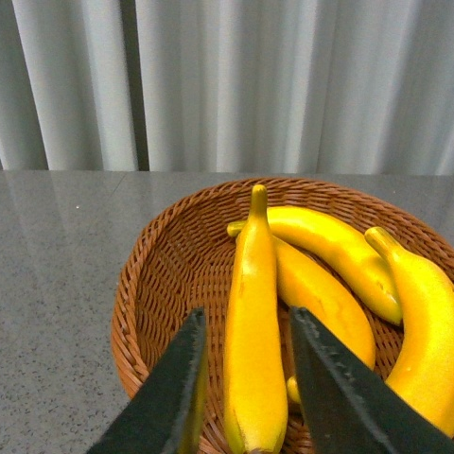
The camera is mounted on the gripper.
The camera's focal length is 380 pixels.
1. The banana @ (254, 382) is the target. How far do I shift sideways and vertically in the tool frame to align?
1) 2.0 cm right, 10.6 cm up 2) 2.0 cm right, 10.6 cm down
2
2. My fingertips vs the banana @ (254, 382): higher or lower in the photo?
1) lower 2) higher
2
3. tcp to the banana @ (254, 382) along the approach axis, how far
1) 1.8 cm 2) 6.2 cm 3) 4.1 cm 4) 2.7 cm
2
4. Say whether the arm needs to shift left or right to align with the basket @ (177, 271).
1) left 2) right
1
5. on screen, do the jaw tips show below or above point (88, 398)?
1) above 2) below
1
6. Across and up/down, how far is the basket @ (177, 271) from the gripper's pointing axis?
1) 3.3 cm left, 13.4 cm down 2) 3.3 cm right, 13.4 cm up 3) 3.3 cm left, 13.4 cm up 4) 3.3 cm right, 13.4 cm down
1
